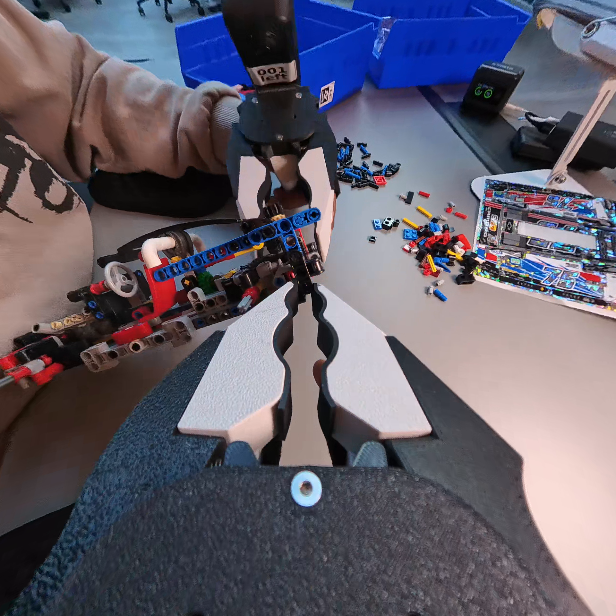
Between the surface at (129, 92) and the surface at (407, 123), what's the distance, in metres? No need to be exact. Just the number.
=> 0.44
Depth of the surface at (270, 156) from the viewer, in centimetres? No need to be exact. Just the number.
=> 25
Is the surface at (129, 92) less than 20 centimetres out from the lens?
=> no
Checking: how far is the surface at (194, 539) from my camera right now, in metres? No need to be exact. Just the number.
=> 0.04
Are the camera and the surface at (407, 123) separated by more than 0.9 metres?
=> no
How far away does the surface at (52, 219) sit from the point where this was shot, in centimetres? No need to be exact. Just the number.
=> 26
